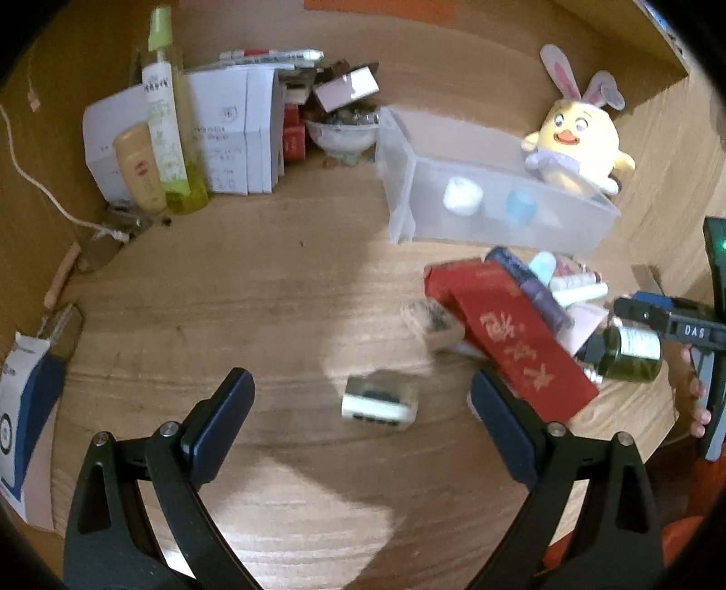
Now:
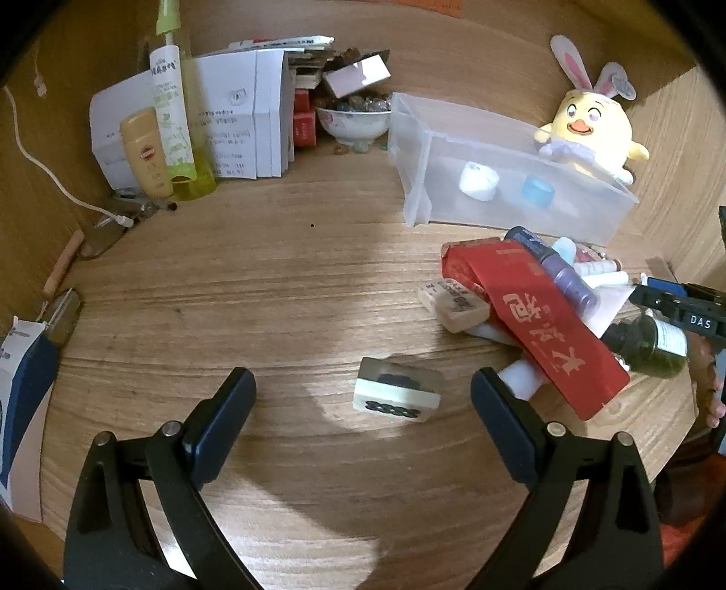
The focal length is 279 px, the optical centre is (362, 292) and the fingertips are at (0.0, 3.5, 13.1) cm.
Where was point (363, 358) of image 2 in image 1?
[349, 375]
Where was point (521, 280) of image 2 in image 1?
[498, 301]
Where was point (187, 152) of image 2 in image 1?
[180, 169]
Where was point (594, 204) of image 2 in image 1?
[577, 218]
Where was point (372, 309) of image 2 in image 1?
[358, 327]
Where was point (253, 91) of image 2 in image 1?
[244, 109]
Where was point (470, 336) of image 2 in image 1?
[447, 353]
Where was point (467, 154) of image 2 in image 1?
[451, 174]
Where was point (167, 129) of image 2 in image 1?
[160, 146]
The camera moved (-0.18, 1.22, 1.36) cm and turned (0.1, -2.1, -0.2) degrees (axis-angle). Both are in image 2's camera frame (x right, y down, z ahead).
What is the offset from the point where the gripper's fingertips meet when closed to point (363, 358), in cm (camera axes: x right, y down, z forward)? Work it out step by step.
Same point in image 1: (349, 375)
Lens distortion: too large to triangulate
Estimated depth ≈ 11.4 cm
Right of the camera = (x − centre x) × depth ÷ focal length = (363 − 362) × 11.4 ÷ 279 = 0.0 cm
Down from the camera = (y − centre y) × depth ÷ focal length = (358 − 292) × 11.4 ÷ 279 = 2.7 cm
Offset = (right, down, depth) − fingertips = (0.0, 2.7, 11.4) − (0.0, 3.5, 13.1) = (0.0, -0.8, -1.7) cm
Is that point where the fingertips would close? maybe
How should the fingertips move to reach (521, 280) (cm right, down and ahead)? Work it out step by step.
Same point in image 1: (498, 301)
Lens distortion: too large to triangulate
Estimated depth ≈ 13.9 cm
Right of the camera ≈ 9.0 cm
Down from the camera ≈ -0.7 cm
Offset = (right, down, depth) − fingertips = (9.0, -0.7, 13.9) − (0.0, 3.5, 13.1) = (9.0, -4.2, 0.8) cm
Is that point where the fingertips would close? no
